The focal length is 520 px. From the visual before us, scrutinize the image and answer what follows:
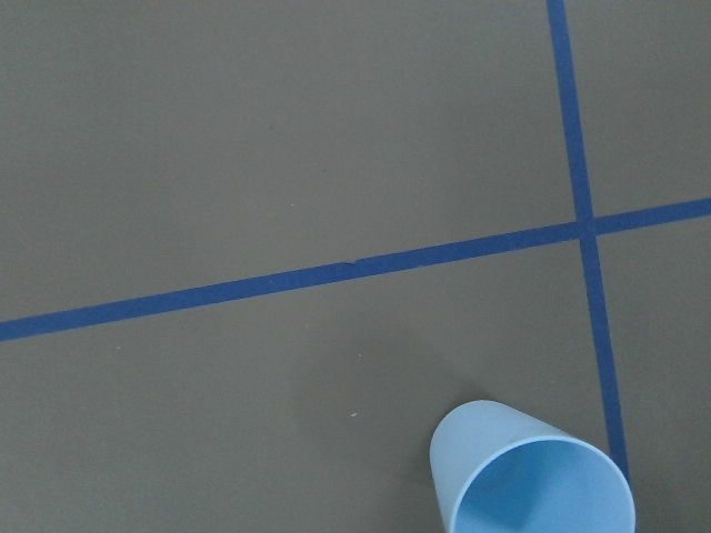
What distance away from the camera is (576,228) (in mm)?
291

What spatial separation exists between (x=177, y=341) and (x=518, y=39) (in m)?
0.25

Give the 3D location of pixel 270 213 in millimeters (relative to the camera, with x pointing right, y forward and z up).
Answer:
(-46, 277, 30)

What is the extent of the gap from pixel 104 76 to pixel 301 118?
0.339 feet

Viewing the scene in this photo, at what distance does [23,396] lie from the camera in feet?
0.89

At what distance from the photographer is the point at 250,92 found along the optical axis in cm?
27.3

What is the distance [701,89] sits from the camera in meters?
0.29

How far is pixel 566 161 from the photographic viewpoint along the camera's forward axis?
289mm

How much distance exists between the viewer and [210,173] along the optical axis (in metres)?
0.27

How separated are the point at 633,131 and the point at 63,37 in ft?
1.02

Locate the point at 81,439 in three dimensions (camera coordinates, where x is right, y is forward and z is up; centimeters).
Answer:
(-14.6, 27.4, -9.1)

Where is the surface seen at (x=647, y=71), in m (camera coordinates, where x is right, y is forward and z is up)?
(0.165, 0.290, 0.111)

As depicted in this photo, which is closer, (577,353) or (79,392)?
(79,392)

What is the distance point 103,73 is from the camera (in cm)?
26.7

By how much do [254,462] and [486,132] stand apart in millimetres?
221

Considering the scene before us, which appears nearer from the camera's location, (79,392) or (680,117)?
(79,392)

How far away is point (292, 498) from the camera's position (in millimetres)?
285

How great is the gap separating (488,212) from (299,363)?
0.438 feet

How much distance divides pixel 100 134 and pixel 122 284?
3.11 inches

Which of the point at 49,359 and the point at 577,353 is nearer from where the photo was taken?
the point at 49,359

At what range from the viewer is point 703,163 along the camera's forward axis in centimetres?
29.5
